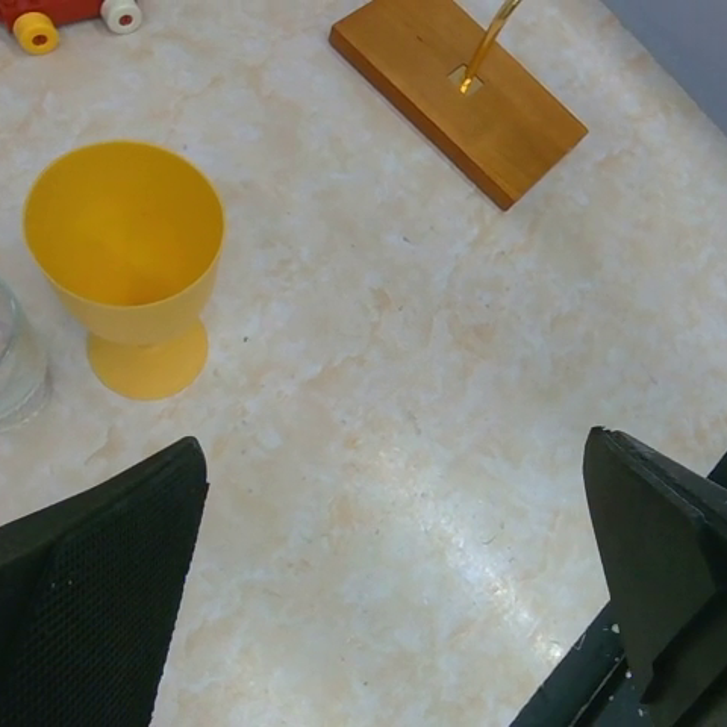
Prompt: Please say which way the yellow cup must be moved horizontally for it to be centred in this photo.
Response: Right

Prompt: Fingers open to 0.2 m. Is the yellow cup narrow enough for them? Yes or no?
Response: Yes

Prompt: In the image, should the small toy car move up or down to reach the yellow cup?
Response: Down

Prompt: Which horizontal direction must the small toy car itself travel to be centred in the picture?
Response: Right

